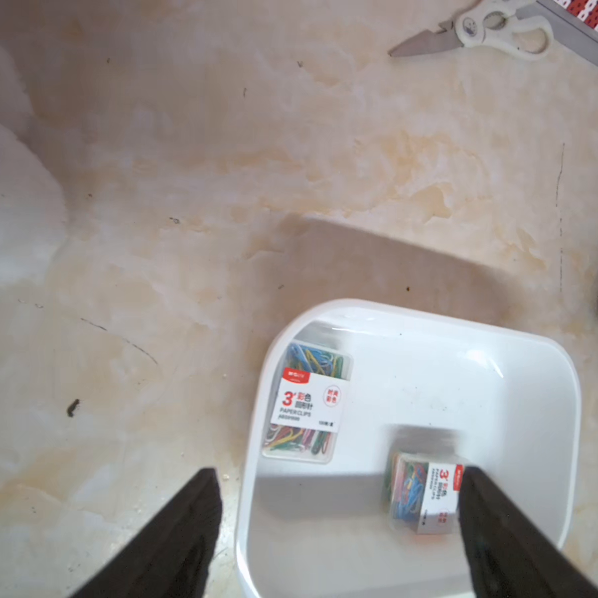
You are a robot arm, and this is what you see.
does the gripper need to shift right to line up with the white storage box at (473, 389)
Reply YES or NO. YES.
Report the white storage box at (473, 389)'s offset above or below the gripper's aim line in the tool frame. Down by 11 centimeters.
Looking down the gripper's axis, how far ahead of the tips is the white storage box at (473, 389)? 16 centimeters.
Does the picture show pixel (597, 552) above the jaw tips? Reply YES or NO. NO.
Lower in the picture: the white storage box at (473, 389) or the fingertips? The fingertips.
